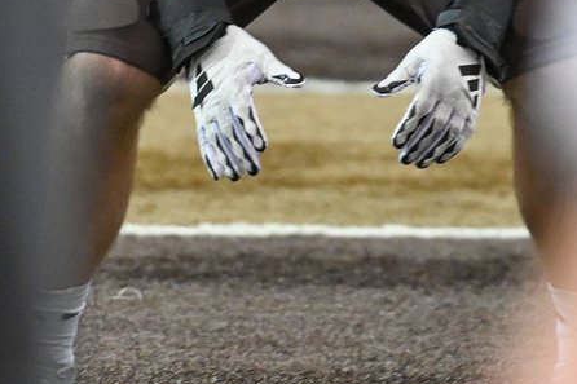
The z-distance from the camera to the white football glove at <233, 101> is 4.3 metres.
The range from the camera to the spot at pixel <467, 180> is 5.4 metres.
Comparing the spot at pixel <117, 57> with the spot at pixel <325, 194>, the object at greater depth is the spot at pixel <325, 194>.
